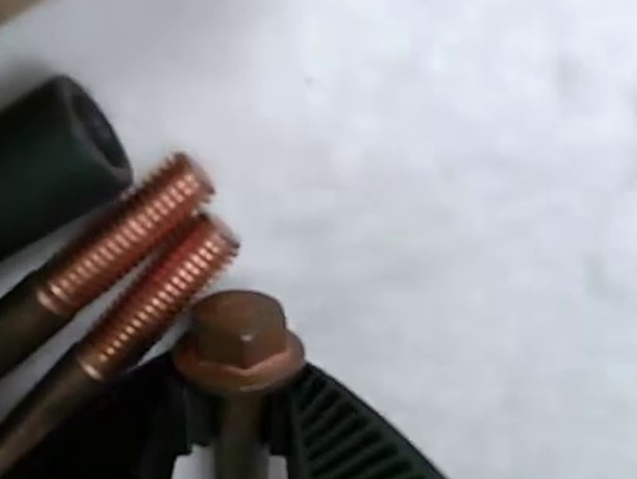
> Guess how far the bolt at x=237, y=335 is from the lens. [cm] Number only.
11
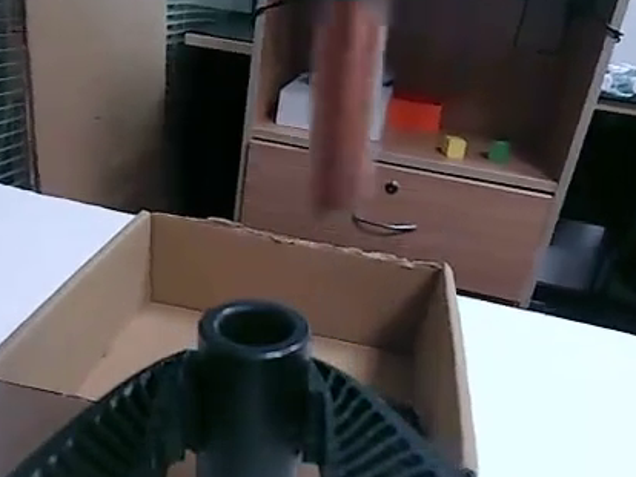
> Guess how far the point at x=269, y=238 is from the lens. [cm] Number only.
32
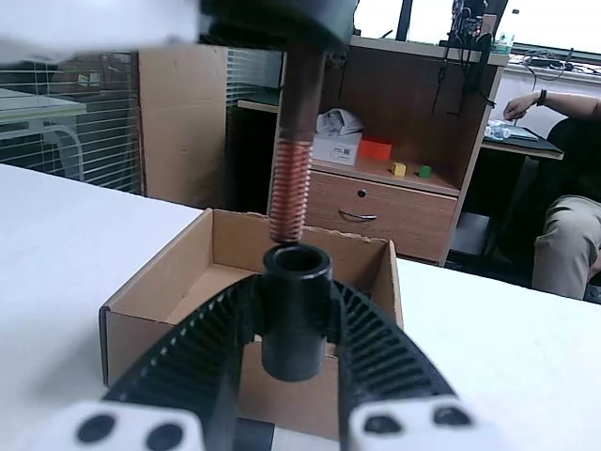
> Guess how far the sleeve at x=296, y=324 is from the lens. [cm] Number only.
12
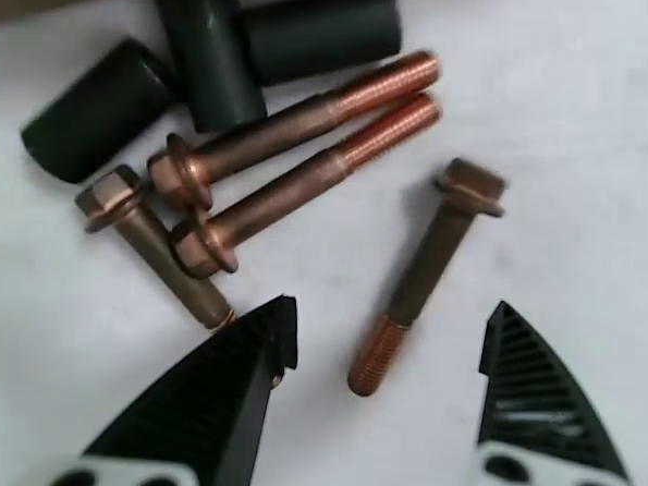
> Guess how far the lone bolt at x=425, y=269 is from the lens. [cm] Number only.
13
